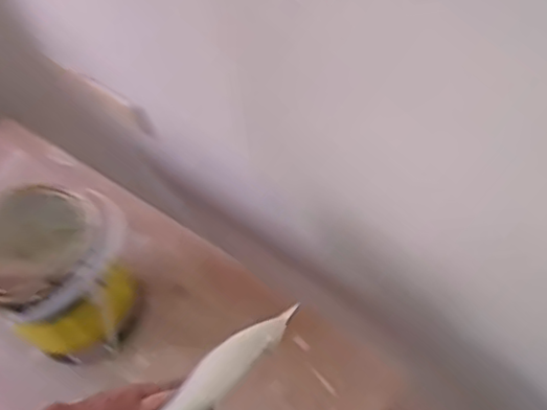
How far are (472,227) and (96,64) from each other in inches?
34.34

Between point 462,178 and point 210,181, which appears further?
point 210,181

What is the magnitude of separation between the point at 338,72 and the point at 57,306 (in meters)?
1.009

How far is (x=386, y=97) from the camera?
1.616m

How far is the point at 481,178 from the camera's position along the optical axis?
4.663 feet

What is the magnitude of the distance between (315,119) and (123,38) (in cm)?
52.8

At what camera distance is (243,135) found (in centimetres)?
177.6

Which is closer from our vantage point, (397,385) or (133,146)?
(397,385)

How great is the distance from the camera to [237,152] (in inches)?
70.56

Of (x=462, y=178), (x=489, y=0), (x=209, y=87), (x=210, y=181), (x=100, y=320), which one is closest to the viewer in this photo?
(x=100, y=320)

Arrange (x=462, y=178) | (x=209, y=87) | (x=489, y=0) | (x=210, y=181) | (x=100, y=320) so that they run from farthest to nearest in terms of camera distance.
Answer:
(x=210, y=181) > (x=209, y=87) > (x=462, y=178) > (x=489, y=0) > (x=100, y=320)

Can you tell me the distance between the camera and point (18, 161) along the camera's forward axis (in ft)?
3.961

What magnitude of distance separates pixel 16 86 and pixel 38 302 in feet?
2.532

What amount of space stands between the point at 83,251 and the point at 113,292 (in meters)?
0.149

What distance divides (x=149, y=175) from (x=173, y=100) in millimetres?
209

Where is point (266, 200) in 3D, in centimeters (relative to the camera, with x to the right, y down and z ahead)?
(-1.8, -1.3, 183.4)

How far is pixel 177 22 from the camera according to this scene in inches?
58.47

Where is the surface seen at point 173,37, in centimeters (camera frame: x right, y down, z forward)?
(-21.7, -36.9, 149.5)

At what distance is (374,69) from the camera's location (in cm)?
156.4

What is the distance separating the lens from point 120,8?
55.22 inches

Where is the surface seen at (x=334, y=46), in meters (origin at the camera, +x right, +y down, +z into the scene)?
(0.145, -0.377, 1.567)

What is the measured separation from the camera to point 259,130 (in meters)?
1.782

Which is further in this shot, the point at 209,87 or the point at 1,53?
the point at 209,87
